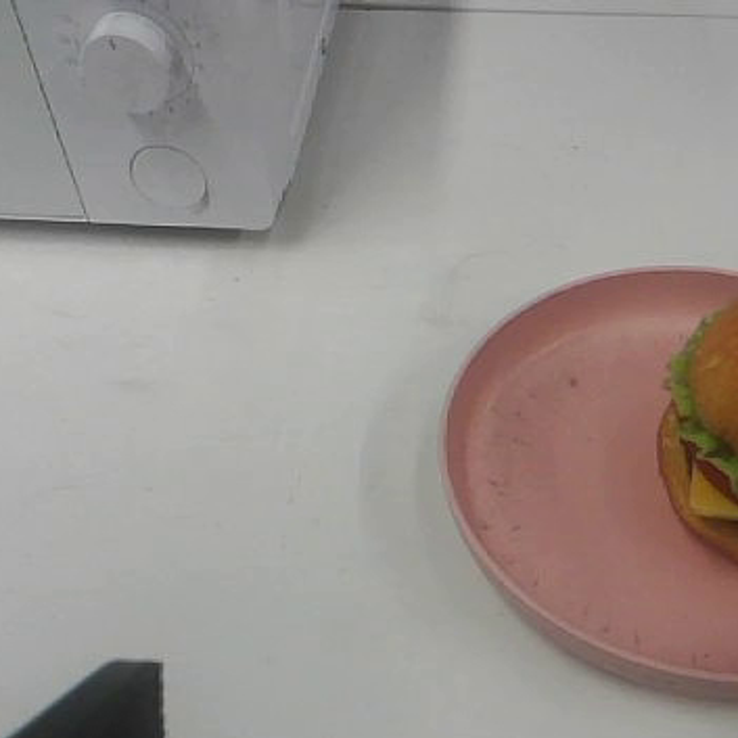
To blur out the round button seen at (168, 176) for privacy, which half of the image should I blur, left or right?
Left
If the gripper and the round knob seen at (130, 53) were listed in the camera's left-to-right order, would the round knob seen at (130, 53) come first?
Yes
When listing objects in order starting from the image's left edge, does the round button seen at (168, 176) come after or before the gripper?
Before
